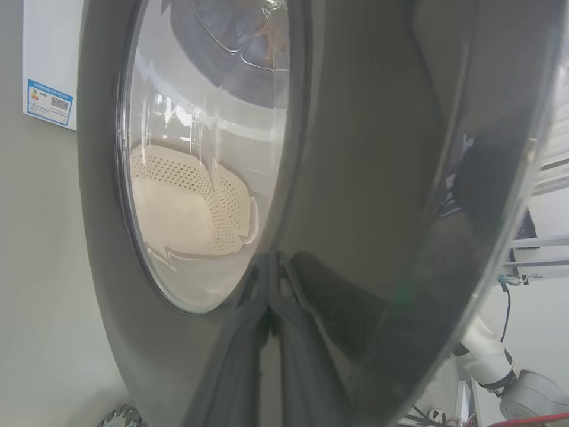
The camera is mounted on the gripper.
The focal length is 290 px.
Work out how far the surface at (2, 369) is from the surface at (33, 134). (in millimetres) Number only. 423
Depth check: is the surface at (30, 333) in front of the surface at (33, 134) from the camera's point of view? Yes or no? Yes
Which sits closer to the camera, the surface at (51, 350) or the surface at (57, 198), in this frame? surface at (51, 350)
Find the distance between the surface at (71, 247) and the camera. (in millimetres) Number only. 535
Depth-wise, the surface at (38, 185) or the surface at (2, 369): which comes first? surface at (2, 369)
